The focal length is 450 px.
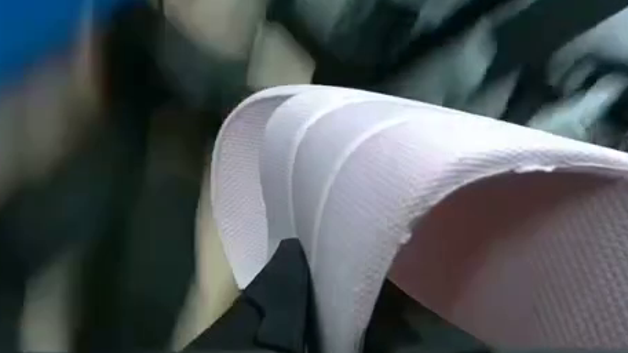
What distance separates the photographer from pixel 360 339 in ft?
0.223

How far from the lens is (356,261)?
0.076m

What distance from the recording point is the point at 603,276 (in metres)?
0.108

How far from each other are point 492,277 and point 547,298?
0.014 meters

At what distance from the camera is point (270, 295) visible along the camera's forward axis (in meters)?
0.075

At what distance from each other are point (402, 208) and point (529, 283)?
68 mm

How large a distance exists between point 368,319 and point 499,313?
7.3 cm

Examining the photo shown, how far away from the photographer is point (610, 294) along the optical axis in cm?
10.8

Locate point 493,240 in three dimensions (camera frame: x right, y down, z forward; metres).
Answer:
(0.048, 0.017, 0.125)

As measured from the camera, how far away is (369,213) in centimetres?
7.8

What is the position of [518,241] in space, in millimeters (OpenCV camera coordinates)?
(53, 17, 122)

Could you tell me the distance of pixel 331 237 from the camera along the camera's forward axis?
86 mm

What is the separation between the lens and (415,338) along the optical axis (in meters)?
0.063

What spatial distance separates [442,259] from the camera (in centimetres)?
13.0

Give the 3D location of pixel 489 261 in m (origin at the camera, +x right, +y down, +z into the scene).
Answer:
(0.048, 0.023, 0.127)

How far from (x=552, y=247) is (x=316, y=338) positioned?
6.8 cm

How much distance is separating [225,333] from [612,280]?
9.2 centimetres
